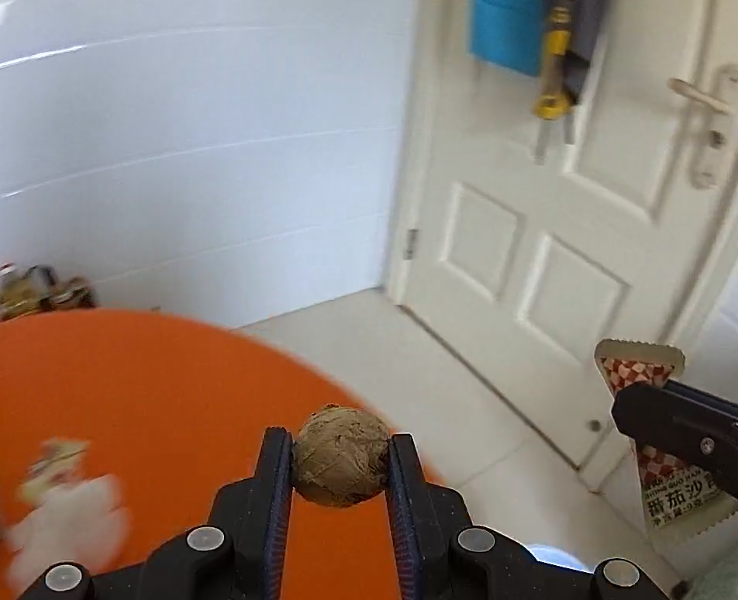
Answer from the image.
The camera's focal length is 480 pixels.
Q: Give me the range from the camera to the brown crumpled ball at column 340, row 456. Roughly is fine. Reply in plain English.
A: Estimated at 0.11 m.
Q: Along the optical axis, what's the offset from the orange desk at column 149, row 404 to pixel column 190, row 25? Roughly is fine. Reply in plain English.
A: Roughly 0.48 m farther from the camera.
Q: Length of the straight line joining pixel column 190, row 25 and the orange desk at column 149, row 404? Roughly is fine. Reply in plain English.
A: Roughly 0.81 m in a straight line.
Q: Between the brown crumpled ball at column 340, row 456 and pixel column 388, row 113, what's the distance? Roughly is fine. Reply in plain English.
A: The distance is about 1.12 m.
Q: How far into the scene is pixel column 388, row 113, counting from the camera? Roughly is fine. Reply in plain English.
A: It's about 1.12 m away.
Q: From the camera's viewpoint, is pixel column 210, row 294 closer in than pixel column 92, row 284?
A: No
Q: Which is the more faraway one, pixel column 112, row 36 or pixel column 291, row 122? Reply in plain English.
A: Pixel column 291, row 122, it's more distant.
